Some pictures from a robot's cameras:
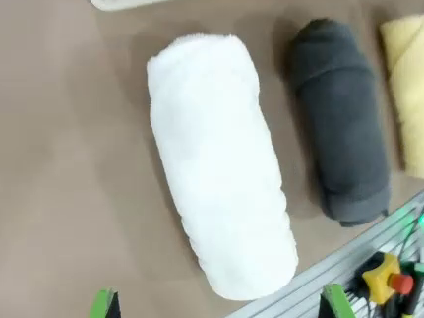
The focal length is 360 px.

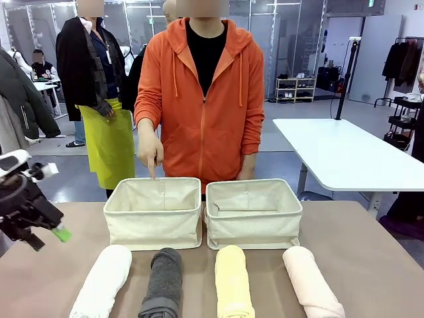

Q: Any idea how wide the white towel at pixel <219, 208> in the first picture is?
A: Approx. 9cm
